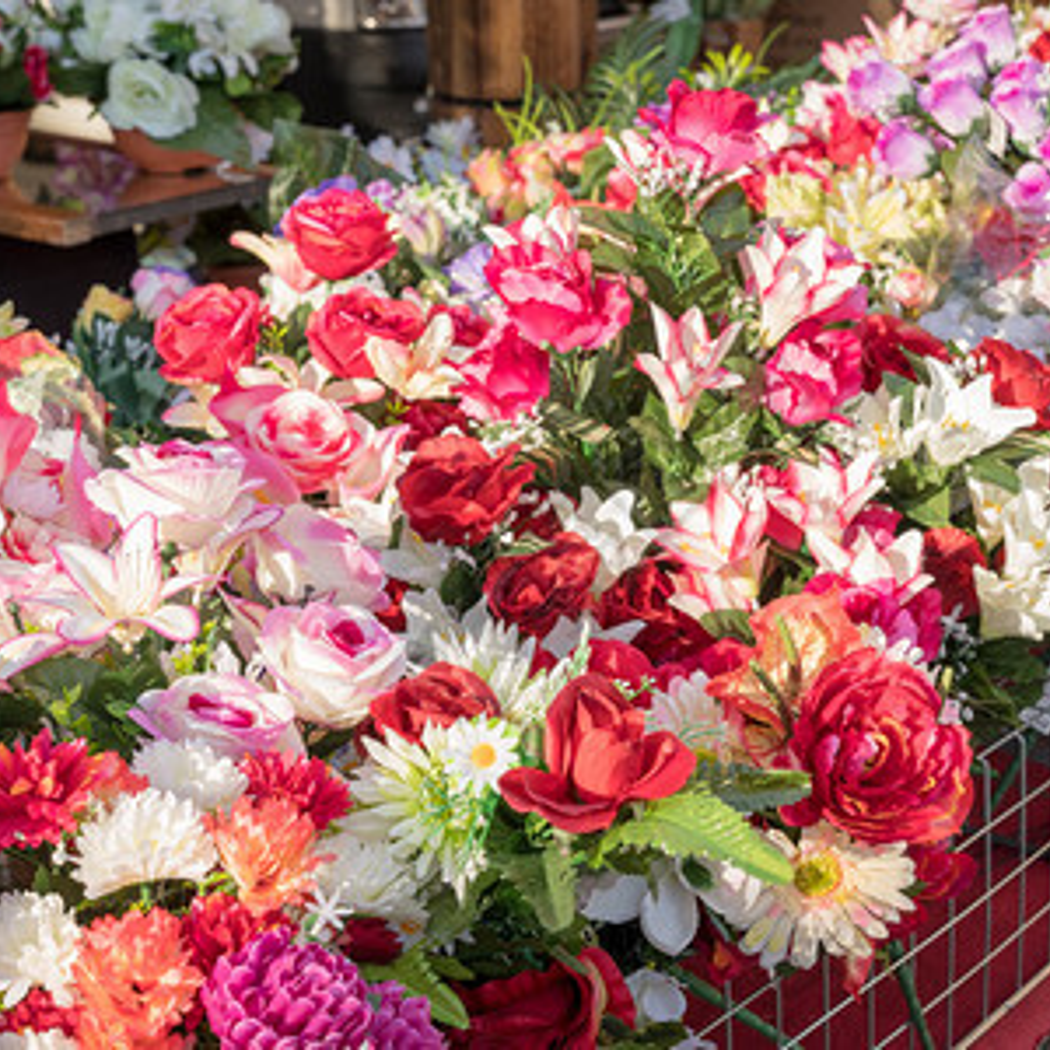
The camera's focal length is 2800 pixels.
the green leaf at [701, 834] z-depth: 137 centimetres
